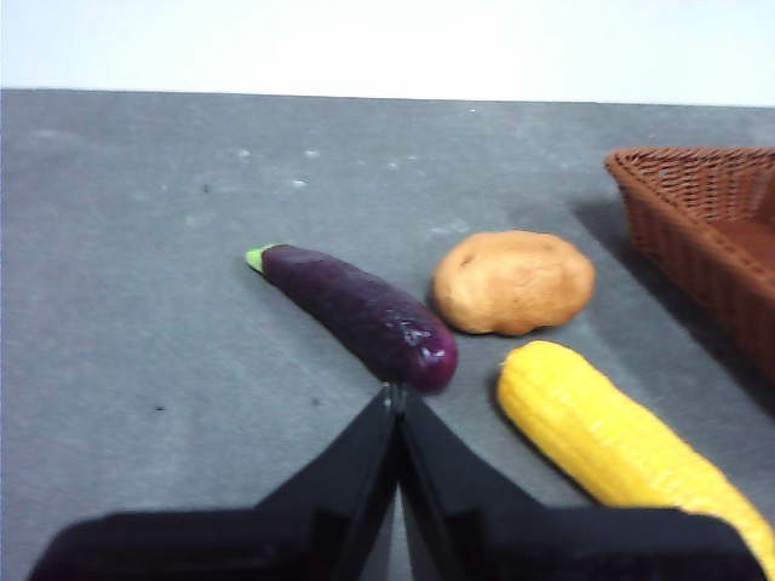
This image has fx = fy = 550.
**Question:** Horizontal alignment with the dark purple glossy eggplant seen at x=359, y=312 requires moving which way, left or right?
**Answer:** left

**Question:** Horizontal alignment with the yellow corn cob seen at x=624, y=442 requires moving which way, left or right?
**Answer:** right

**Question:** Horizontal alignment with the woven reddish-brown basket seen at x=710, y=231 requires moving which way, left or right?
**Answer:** right

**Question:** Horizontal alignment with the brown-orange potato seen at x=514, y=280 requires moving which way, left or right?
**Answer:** right

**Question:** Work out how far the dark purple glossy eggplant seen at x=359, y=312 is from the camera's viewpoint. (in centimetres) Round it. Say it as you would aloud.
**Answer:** twenty-nine centimetres

